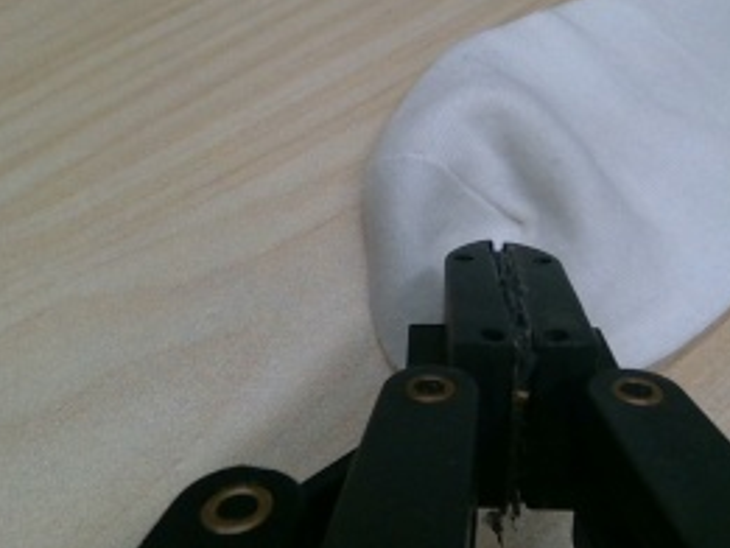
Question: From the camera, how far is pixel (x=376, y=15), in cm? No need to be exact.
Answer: 15 cm or so.

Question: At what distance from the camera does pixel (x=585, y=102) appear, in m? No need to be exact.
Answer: Estimated at 0.13 m.

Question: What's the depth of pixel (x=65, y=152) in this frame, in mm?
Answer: Depth: 134 mm.

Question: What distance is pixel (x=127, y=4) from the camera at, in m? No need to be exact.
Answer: Approximately 0.15 m.

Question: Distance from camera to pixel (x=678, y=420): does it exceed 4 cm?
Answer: yes

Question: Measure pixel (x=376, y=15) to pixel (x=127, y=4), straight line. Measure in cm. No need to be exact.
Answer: Approximately 6 cm.

